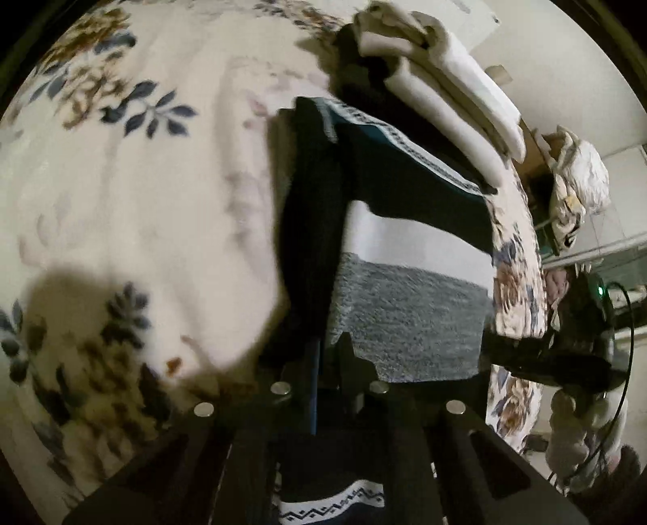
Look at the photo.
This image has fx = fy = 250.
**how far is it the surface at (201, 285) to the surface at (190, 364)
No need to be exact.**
4 centimeters

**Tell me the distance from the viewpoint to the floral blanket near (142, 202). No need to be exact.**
10 centimeters

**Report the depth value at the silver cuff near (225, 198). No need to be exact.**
not found

